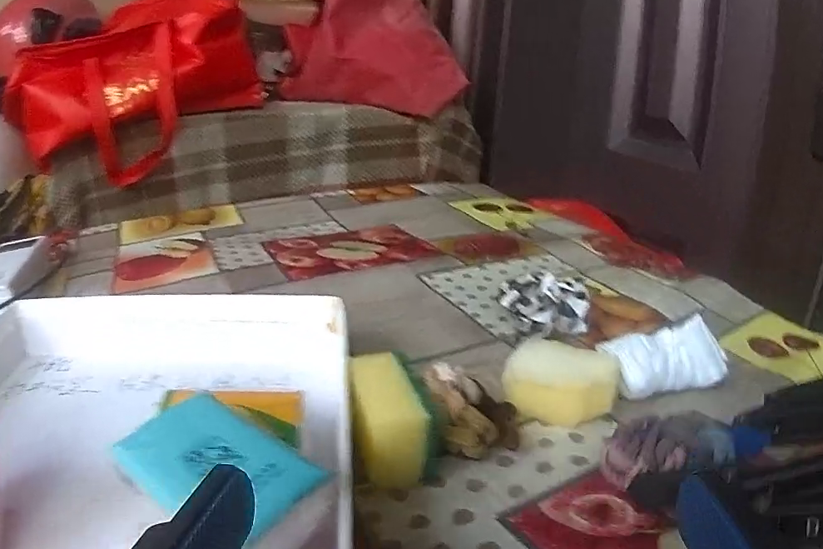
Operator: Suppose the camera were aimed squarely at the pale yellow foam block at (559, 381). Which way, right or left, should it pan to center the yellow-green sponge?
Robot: left
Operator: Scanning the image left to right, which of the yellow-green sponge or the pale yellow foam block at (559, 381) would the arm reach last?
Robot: the pale yellow foam block
